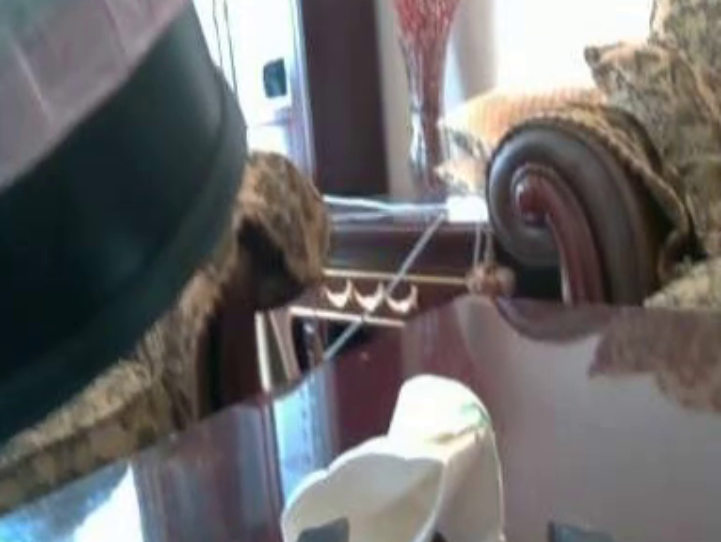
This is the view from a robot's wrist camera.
Operator: In the actual world, the white crumpled paper wad located at 405,490 is how far from pixel 343,179? Round it.
Robot: Approximately 2.1 meters.
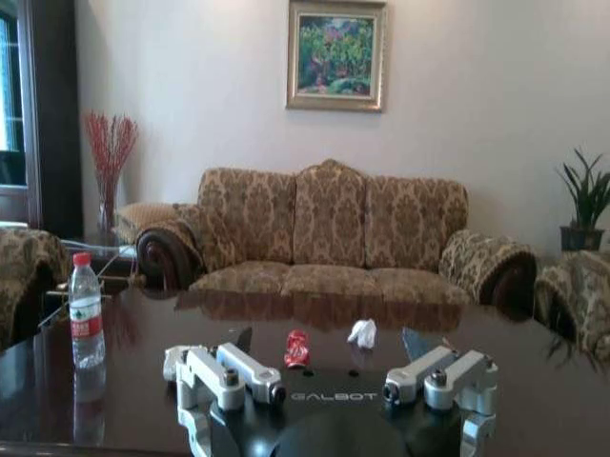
Operator: In the actual world, the bottle located at 86,308 is how far from the white wad located at 362,332? Round it.
Robot: Approximately 0.7 meters.
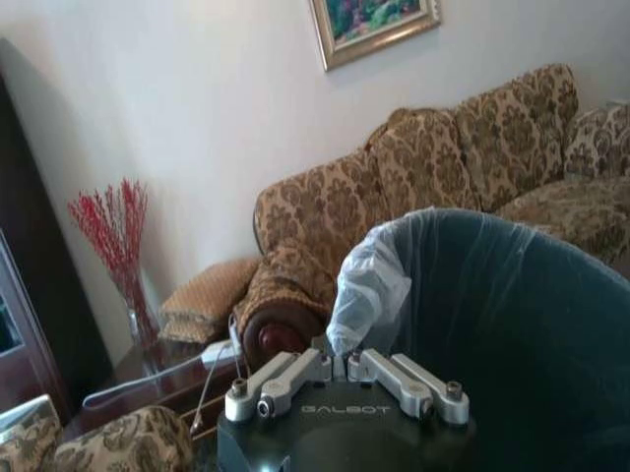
Operator: In the actual world, pixel 514,107 is how far from pixel 410,126? Round it.
Robot: Approximately 0.6 meters.
